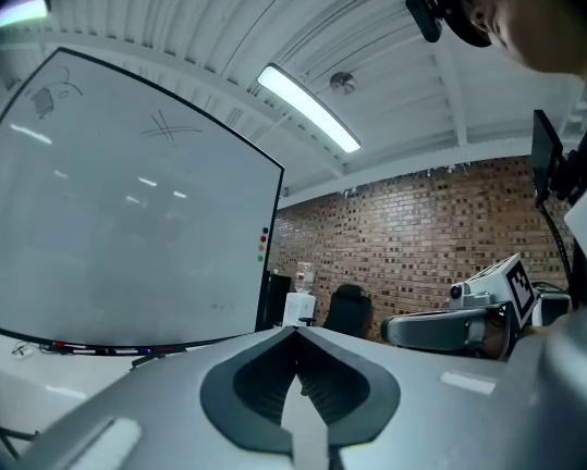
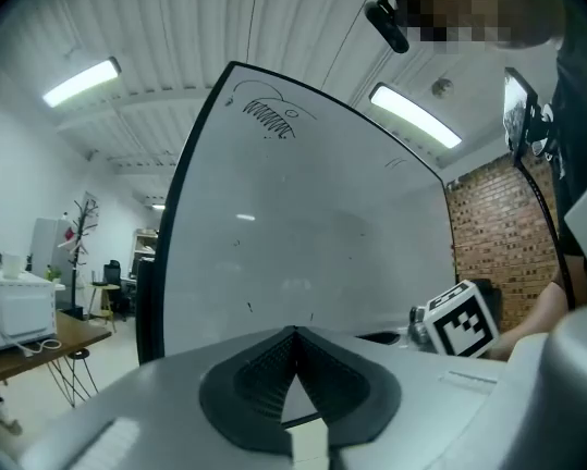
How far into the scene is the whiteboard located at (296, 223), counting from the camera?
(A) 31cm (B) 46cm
(A)
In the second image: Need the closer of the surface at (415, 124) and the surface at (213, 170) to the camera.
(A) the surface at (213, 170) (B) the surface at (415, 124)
(A)
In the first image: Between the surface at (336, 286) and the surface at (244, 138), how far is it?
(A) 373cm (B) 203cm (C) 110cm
(B)
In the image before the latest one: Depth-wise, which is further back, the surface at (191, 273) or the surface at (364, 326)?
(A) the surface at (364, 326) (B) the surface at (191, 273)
(A)
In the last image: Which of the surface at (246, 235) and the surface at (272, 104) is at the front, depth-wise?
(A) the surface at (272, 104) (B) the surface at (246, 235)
(B)
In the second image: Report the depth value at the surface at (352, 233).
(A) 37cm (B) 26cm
(A)
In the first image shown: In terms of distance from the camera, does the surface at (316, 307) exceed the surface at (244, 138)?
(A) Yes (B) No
(A)
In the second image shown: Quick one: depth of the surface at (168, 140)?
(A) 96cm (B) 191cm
(B)
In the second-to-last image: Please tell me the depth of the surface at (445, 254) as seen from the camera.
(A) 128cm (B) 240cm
(A)
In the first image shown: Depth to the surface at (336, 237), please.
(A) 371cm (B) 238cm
(B)
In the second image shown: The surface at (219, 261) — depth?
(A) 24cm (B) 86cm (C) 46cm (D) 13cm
(A)
